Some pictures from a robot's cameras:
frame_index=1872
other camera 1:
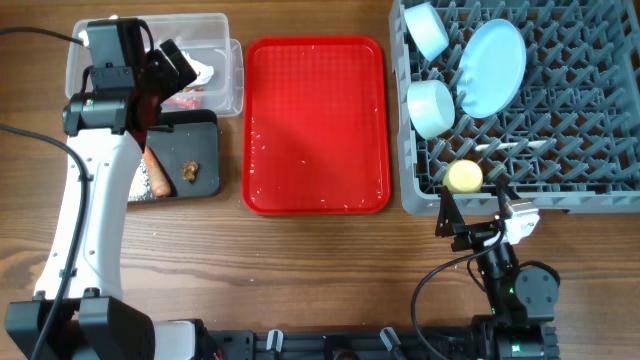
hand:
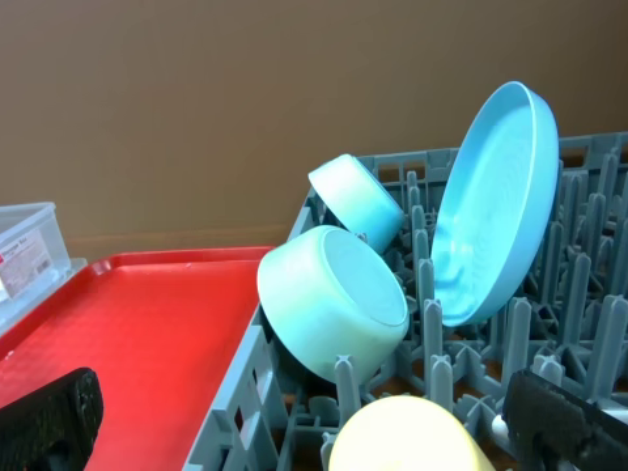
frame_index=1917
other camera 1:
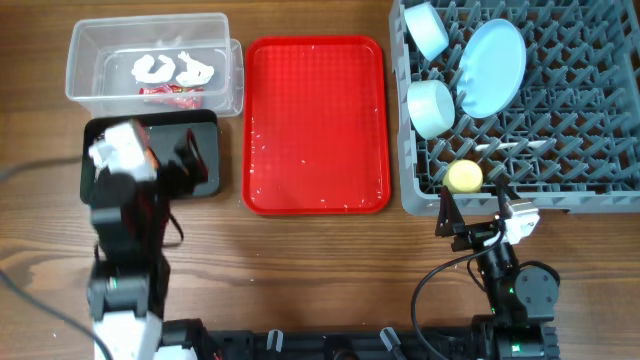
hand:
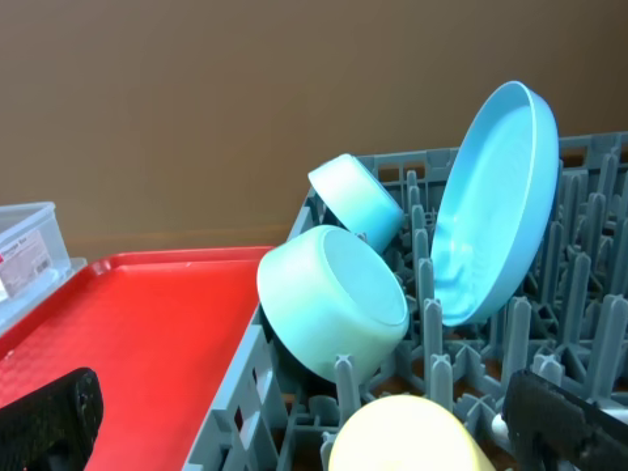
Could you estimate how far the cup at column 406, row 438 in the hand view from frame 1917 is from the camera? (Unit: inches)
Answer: Roughly 6 inches
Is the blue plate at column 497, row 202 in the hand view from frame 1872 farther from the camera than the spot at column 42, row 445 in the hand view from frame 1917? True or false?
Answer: True
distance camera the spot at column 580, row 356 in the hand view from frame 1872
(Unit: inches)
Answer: Roughly 13 inches
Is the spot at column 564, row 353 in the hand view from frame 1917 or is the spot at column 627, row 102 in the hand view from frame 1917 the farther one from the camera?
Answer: The spot at column 627, row 102 in the hand view from frame 1917
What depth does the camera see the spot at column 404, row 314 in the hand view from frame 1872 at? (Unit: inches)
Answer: Roughly 12 inches
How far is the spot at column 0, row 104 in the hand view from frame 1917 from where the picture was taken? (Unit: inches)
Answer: Roughly 25 inches
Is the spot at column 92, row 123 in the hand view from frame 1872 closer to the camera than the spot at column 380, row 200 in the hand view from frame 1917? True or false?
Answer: False
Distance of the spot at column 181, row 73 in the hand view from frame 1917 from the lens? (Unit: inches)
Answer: Roughly 23 inches
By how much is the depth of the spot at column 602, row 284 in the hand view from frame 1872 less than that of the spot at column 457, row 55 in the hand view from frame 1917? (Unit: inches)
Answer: 5 inches
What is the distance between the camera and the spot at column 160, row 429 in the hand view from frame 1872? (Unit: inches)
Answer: Roughly 13 inches
